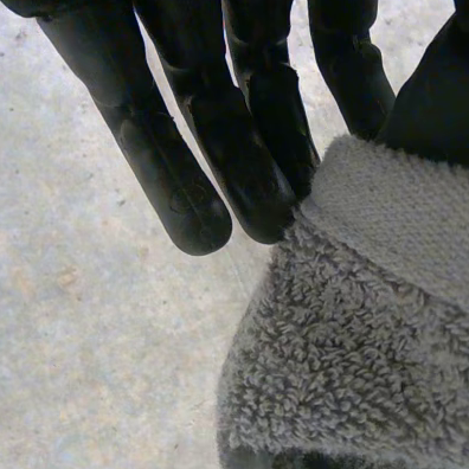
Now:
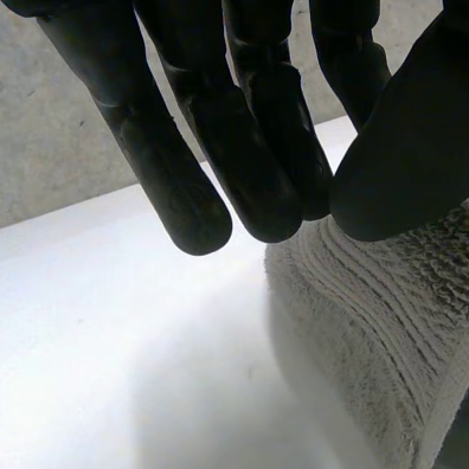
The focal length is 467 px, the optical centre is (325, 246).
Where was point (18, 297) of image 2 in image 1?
out of view
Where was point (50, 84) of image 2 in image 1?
[151, 420]
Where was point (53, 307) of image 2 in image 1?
out of view
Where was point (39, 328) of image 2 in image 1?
out of view
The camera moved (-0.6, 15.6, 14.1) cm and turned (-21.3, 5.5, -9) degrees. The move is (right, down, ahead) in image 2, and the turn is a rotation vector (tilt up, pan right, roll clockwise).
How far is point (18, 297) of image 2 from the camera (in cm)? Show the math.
Match in image 1: out of view, so can't triangulate
Depth ≈ 40.5 cm
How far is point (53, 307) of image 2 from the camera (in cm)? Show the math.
Match in image 1: out of view, so can't triangulate
Depth ≈ 37.1 cm
